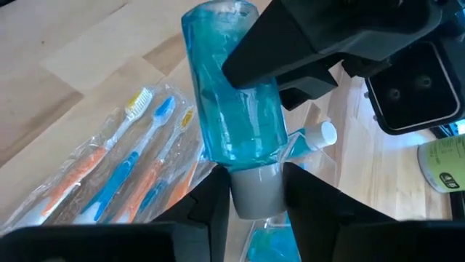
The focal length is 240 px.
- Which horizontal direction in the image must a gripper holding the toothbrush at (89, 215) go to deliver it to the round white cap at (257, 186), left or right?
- right
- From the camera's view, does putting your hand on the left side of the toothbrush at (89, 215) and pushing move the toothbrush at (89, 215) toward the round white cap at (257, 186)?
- yes
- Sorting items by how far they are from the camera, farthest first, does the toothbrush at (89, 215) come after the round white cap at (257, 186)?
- no
